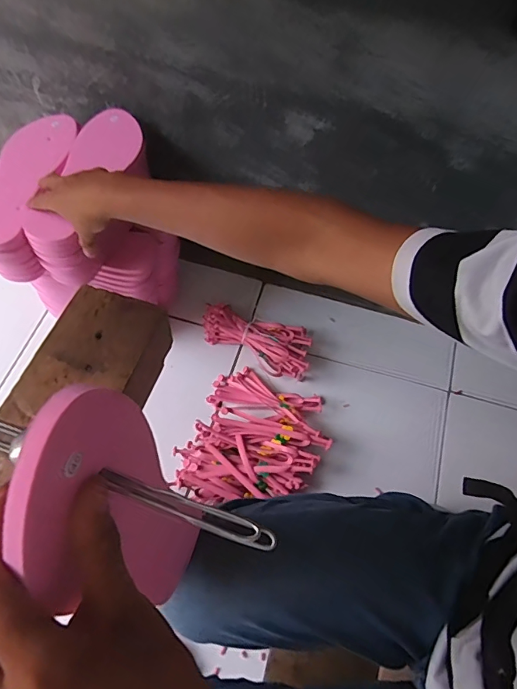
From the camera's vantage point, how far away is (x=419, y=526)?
0.474 meters

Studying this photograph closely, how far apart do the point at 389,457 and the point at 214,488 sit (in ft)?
0.973

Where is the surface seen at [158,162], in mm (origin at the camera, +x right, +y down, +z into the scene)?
(-167, -303, 761)

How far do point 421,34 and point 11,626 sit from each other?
60.5cm

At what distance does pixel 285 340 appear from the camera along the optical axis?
827 mm

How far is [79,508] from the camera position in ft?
0.653

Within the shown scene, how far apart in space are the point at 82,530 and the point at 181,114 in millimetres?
639

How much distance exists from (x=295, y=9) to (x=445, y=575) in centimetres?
61.7

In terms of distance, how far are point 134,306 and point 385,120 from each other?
47.3 cm

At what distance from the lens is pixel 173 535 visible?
0.394 m

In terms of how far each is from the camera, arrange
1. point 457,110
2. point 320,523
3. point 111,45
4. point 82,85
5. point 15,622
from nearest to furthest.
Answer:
point 15,622 → point 320,523 → point 457,110 → point 111,45 → point 82,85

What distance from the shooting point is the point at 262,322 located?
87.1 cm

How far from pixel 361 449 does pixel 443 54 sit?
57.4cm

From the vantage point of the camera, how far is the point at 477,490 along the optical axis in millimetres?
603

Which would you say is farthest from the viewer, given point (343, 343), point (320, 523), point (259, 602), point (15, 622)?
point (343, 343)

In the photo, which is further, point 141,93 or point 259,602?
point 141,93

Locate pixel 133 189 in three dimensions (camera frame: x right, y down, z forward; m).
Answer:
(-0.124, -0.154, 0.454)

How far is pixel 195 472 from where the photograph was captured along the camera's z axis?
0.720 meters

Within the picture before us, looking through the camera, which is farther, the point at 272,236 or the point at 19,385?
the point at 272,236

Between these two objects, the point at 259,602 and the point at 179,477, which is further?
the point at 179,477

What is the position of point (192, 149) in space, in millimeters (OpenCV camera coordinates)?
(-105, -310, 725)

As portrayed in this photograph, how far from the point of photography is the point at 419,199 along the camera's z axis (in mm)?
656

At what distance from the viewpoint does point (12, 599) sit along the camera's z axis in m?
0.178
